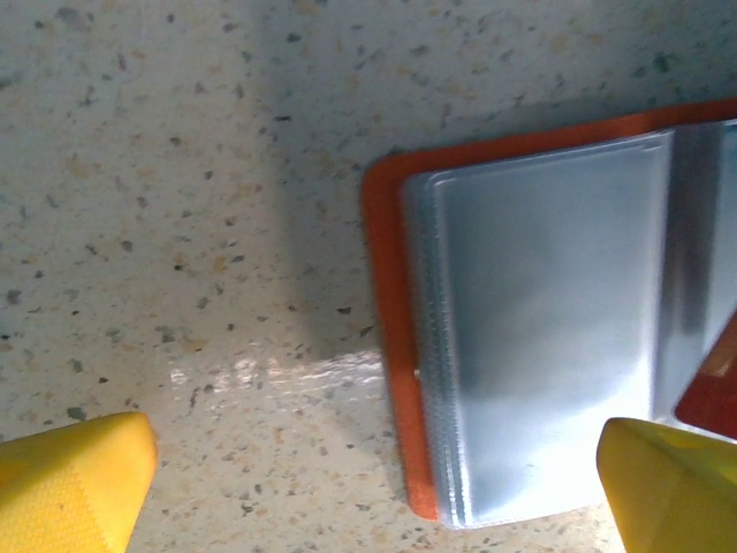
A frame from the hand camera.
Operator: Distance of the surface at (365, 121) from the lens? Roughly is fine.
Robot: 9 centimetres.
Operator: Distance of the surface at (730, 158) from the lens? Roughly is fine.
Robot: 10 centimetres.
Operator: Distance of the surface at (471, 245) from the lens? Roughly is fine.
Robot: 9 centimetres.
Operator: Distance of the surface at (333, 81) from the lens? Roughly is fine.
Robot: 9 centimetres.
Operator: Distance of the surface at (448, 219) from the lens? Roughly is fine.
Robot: 9 centimetres.
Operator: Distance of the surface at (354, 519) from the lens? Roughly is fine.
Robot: 12 centimetres.
